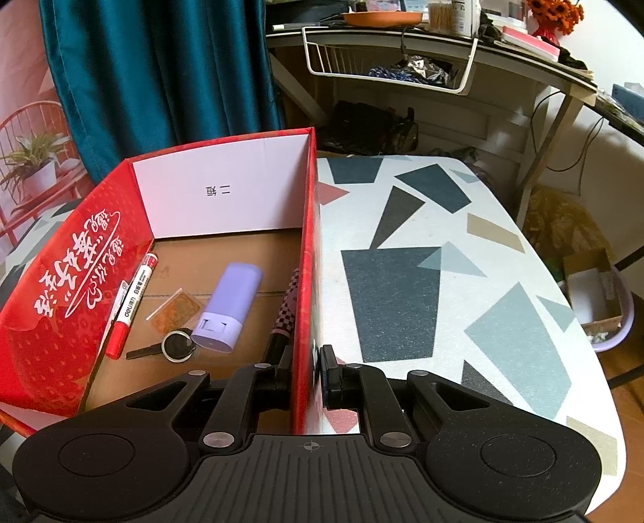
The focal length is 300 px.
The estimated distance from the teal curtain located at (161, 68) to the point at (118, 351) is 51 cm.
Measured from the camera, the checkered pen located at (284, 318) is 25 cm away.
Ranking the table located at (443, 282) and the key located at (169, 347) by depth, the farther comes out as the table.
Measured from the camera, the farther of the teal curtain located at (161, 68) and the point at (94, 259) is the teal curtain located at (161, 68).
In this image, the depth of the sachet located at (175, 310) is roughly 29 cm.
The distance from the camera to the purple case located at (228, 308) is 26 cm.
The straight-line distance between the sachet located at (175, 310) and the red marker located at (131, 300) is 5 cm.
